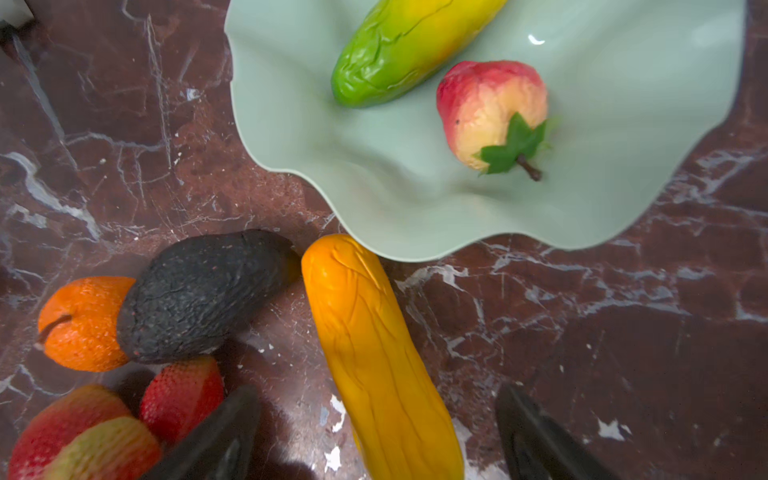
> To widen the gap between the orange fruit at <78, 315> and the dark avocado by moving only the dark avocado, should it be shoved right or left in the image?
Right
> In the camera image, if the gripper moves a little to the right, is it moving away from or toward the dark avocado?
Away from
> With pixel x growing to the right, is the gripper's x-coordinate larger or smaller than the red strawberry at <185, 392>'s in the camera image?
Larger
